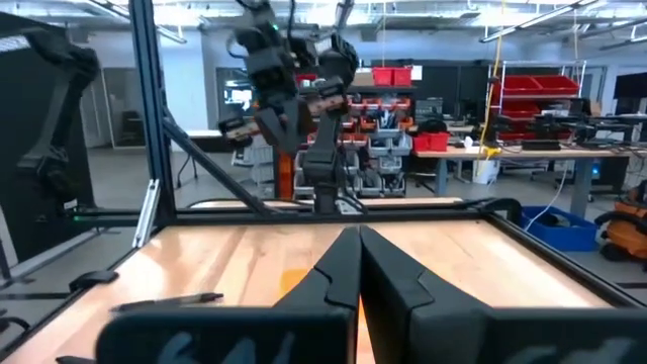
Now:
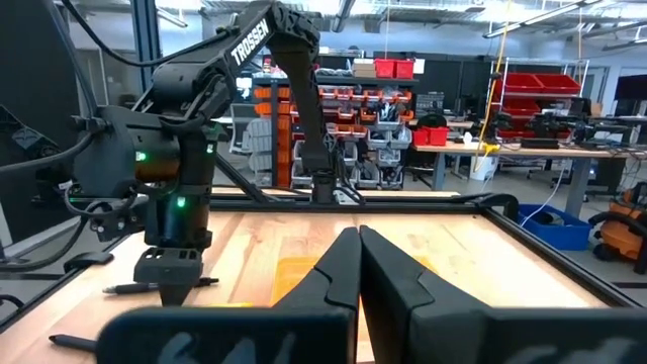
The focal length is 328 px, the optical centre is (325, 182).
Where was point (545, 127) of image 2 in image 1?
[545, 129]
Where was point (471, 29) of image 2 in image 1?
[467, 35]
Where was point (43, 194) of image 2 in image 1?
[48, 214]
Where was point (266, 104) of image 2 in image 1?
hidden
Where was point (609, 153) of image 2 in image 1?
[611, 152]
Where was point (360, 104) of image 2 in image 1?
[359, 113]
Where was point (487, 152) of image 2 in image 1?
[489, 155]
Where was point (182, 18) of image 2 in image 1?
[181, 35]
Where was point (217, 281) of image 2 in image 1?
[222, 296]
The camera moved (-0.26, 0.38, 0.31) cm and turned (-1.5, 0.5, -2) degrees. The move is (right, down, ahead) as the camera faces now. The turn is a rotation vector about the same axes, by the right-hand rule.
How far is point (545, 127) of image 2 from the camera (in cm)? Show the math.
Match in image 1: (545, 129)
Lens distortion: small
Corrected for the turn = (545, 129) rotated by (1.5, -0.5, 2) degrees = (544, 128)
Parallax in x = 544 − 545 = -1 px, too small to triangulate
Depth ≈ 275.6 cm
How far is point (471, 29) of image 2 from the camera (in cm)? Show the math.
Match in image 1: (467, 35)
Lens distortion: small
Corrected for the turn = (467, 35) rotated by (1.5, -0.5, 2) degrees = (471, 30)
Parallax in y = 30 − 29 = 1 px, too small to triangulate
Depth ≈ 451.1 cm
